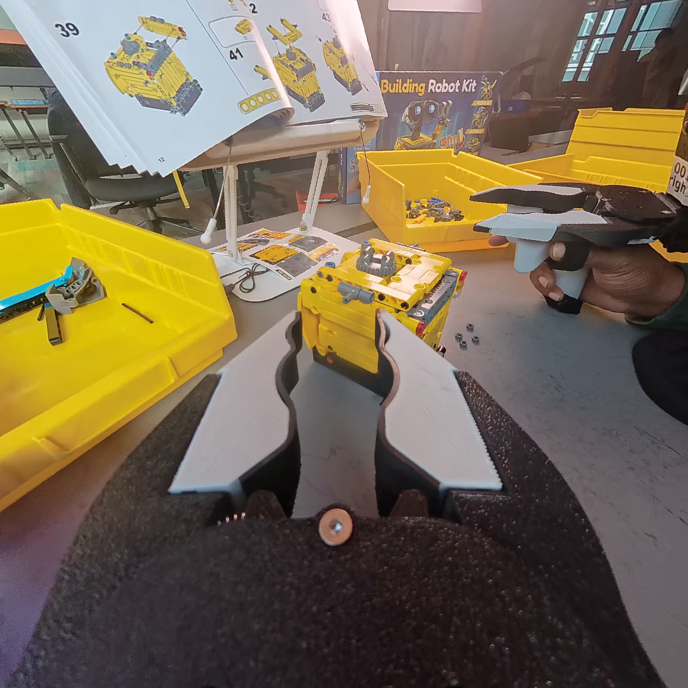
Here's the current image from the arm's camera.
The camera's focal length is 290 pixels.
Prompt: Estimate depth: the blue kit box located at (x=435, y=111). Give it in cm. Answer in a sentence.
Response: In this image, the depth of the blue kit box located at (x=435, y=111) is roughly 58.1 cm.

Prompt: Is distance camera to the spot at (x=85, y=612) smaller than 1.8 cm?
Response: no

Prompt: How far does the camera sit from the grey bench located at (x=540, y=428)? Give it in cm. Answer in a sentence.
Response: Along the camera's viewing axis, the grey bench located at (x=540, y=428) is 22.5 cm out.

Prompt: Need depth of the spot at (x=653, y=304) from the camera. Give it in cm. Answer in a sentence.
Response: Measured from the camera, the spot at (x=653, y=304) is 28.7 cm away.

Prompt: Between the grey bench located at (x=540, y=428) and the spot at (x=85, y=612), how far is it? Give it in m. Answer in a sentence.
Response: The distance from the spot at (x=85, y=612) to the grey bench located at (x=540, y=428) is 0.265 m.

